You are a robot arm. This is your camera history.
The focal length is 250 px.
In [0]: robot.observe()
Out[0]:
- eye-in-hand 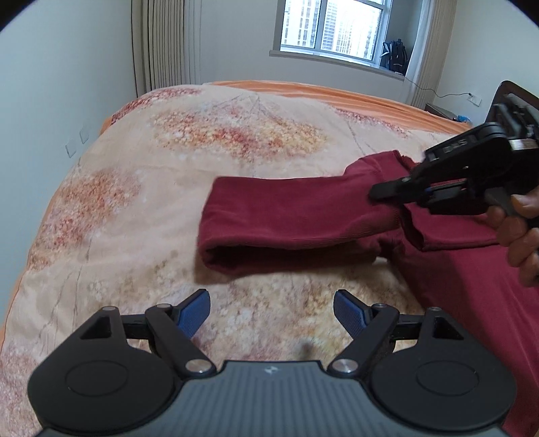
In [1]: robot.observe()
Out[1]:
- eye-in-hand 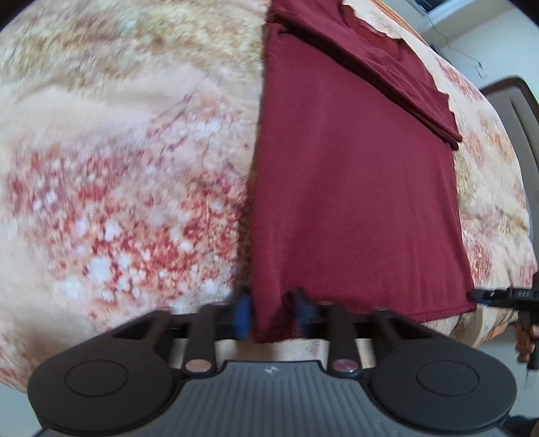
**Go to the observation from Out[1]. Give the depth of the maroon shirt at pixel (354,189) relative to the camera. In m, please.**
about 0.20 metres

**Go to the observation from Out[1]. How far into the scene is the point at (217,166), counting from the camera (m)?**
about 0.18 metres

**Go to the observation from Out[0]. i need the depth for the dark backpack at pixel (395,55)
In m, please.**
about 2.14 metres

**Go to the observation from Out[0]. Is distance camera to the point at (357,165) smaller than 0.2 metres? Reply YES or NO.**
NO

